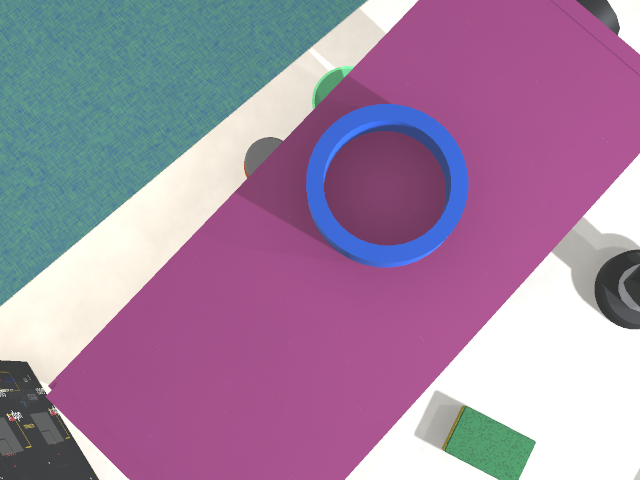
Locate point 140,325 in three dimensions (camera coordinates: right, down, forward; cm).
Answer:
(-10.9, 5.2, 55.6)

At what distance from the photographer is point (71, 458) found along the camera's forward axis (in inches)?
41.89

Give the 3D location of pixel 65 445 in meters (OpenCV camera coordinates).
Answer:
(-0.299, 0.241, 1.073)

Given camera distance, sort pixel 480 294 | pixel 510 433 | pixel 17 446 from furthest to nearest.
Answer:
pixel 510 433 → pixel 17 446 → pixel 480 294

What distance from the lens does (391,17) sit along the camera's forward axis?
1.197 metres

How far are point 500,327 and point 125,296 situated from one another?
47.0 cm

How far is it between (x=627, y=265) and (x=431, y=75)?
2.060 feet

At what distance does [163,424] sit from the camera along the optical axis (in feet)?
1.795

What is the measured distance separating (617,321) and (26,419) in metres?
0.699

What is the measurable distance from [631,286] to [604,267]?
123 millimetres

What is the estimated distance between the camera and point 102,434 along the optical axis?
21.51 inches

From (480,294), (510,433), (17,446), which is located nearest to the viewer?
(480,294)

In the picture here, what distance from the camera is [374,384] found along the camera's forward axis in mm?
549

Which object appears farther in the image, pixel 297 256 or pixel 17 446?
pixel 17 446

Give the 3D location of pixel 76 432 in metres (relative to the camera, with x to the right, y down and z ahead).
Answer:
(-0.299, 0.236, 1.123)

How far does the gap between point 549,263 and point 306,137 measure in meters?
0.653

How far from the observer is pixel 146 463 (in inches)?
21.42

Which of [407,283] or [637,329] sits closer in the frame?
[407,283]

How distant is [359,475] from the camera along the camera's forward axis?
1.111 metres

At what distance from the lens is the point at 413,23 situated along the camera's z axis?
1.912ft

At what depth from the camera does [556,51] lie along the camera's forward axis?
0.579 meters

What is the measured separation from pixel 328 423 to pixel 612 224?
28.33 inches
